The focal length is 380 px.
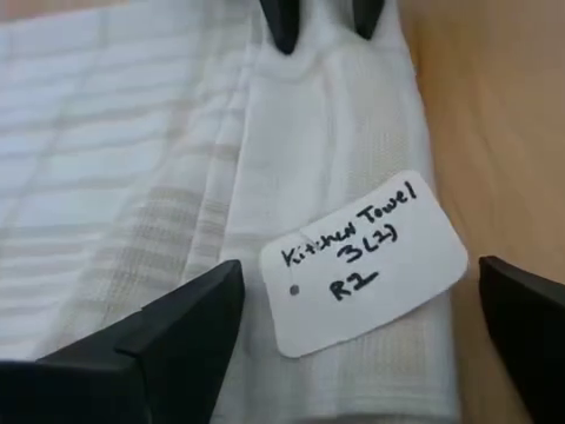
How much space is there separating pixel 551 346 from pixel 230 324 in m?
0.071

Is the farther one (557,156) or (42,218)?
(42,218)

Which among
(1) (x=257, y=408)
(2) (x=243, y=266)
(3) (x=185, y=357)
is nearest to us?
(3) (x=185, y=357)

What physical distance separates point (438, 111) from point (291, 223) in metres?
0.071

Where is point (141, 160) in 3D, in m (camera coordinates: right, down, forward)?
(-0.055, -0.020, 0.157)

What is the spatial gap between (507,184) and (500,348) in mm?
53

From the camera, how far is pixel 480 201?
0.113 meters

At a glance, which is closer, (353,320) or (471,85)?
(353,320)

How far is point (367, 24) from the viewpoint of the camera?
0.513ft

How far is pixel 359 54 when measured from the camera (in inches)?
5.81

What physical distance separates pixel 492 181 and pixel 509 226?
0.017 meters

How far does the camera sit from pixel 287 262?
11.3cm

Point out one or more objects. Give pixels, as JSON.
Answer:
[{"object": "paper tag", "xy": [364, 262]}]

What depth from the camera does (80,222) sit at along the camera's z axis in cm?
14.7

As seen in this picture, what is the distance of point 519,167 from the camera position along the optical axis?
0.380 ft

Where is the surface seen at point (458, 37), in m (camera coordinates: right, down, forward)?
(0.076, -0.075, 0.157)

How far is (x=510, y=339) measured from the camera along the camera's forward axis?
0.273 feet

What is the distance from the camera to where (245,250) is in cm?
12.0
